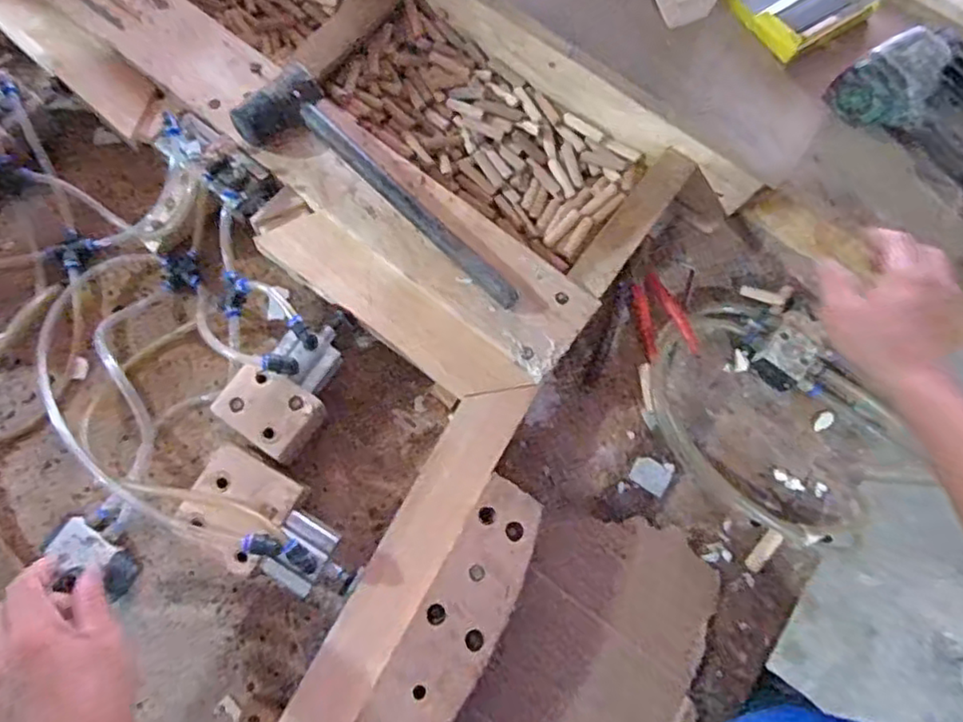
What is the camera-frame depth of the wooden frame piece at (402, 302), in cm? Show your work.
Opposite edges: (280, 222), (501, 390)
Real size parallel to the image plane: about 26.9 cm
Apparent size = sqrt((501 - 280)^2 + (390 - 222)^2) = 278 px
Focal length: about 640 px
Distance from the camera = focal length * real size / apparent size = 640 * 26.9 / 278 = 61.9 cm
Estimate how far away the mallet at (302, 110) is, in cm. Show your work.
Opposite edges: (282, 73), (509, 309)
Real size parallel to the image plane: about 31.9 cm
Apparent size = sqrt((509 - 282)^2 + (309 - 73)^2) = 327 px
Distance from the camera = focal length * real size / apparent size = 640 * 31.9 / 327 = 62.4 cm
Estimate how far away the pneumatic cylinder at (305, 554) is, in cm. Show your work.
Opposite edges: (250, 534), (347, 595)
Real size parallel to the image plane: about 9.3 cm
Apparent size = sqrt((347 - 250)^2 + (595 - 534)^2) = 115 px
Distance from the camera = focal length * real size / apparent size = 640 * 9.3 / 115 = 51.8 cm
